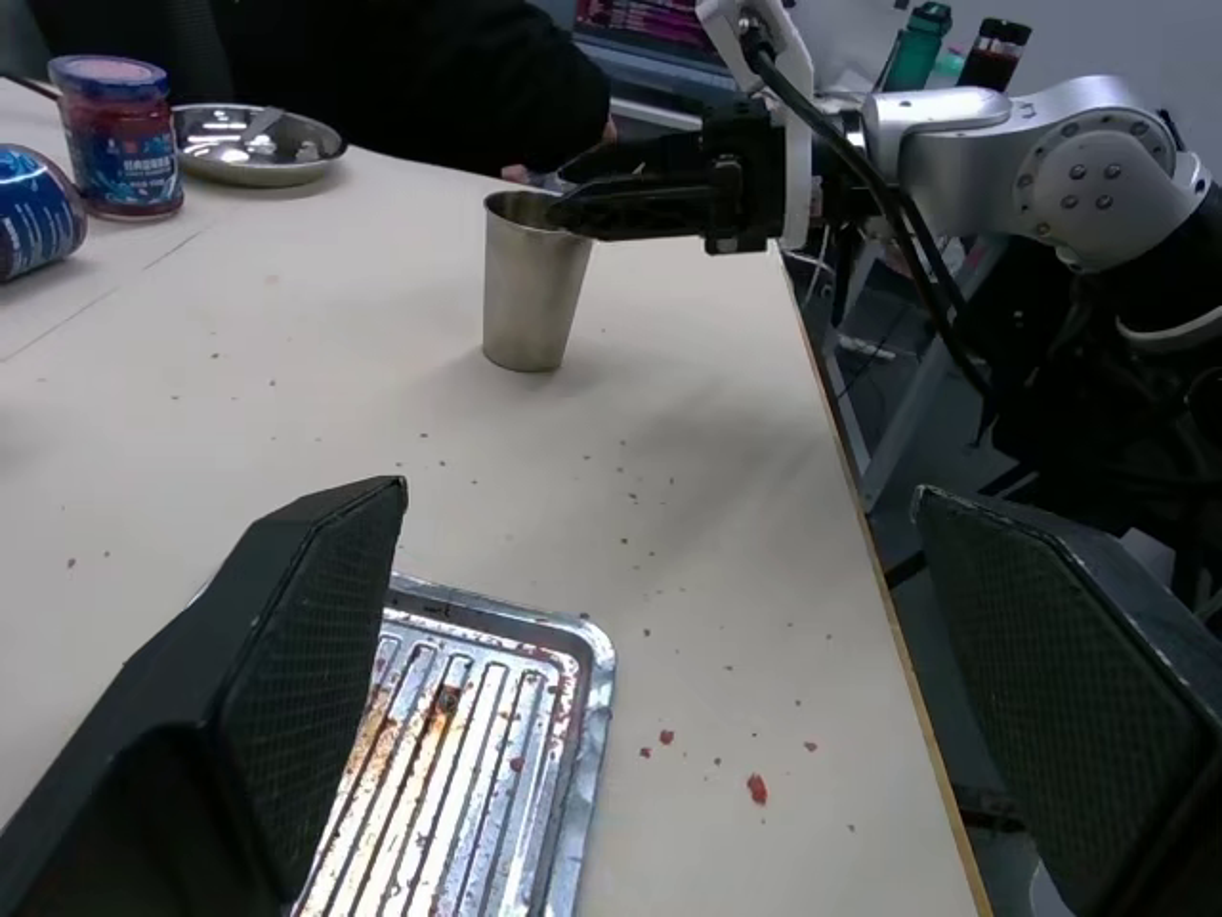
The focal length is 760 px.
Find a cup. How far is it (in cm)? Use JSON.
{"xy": [537, 262], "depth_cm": 38.1}
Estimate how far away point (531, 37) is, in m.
0.876
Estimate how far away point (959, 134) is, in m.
0.301
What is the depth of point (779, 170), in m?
0.318
